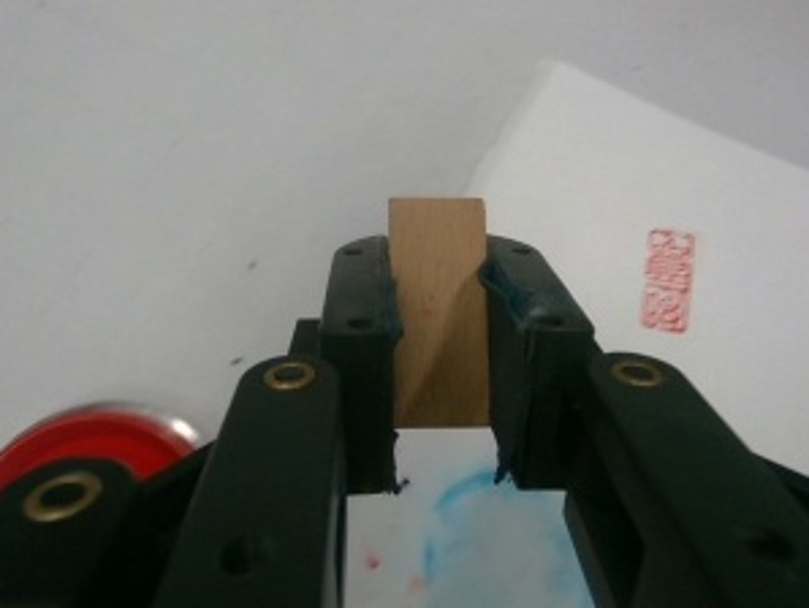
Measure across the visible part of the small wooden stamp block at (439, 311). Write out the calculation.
Real size ~ 3.7 cm
Edge pixels: (437, 198), (441, 424)
Size in the image = sqrt((441 - 437)**2 + (424 - 198)**2) = 226 px
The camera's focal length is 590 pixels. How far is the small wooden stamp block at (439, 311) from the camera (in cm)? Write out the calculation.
Distance from the camera = focal length * real size / size in the image = 590 * 3.7 / 226 = 9.7 cm
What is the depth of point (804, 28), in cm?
19.9
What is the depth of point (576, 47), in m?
0.203
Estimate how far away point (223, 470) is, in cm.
6.1
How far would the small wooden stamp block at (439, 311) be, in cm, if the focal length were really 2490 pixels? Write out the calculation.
Distance from the camera = focal length * real size / size in the image = 2490 * 3.7 / 226 = 40.8 cm
